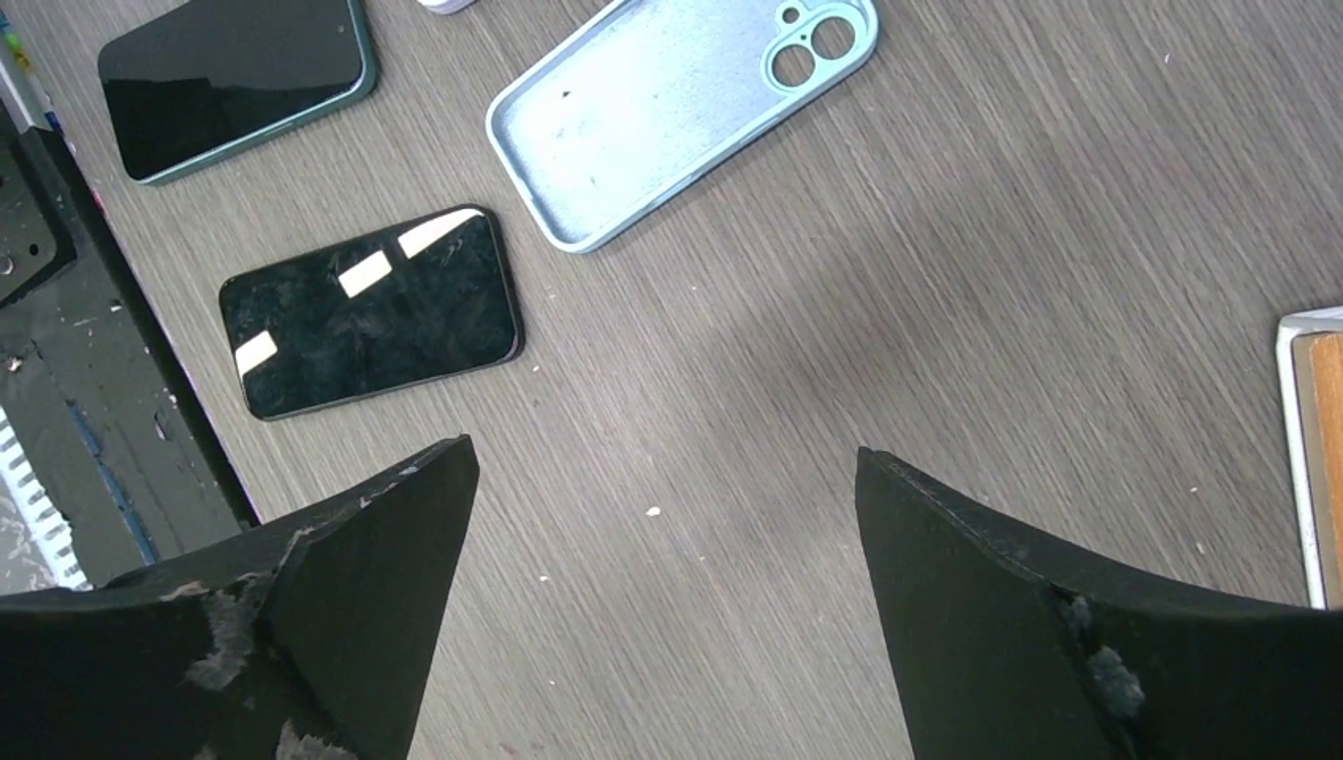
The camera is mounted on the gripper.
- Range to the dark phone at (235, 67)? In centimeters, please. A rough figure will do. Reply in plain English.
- The z-distance from the camera to the dark phone at (235, 67) is 31 cm.
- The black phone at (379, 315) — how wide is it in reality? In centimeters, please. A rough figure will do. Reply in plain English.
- To grasp the black phone at (379, 315), the gripper must open about 7 cm.
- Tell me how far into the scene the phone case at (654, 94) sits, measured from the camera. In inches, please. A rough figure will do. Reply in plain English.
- The phone case at (654, 94) appears at a camera distance of 11 in.
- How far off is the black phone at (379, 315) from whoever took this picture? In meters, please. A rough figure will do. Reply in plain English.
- Measured from the camera, the black phone at (379, 315) is 0.31 m away.
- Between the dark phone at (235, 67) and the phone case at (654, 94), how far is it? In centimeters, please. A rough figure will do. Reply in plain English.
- The distance of the phone case at (654, 94) from the dark phone at (235, 67) is about 20 cm.
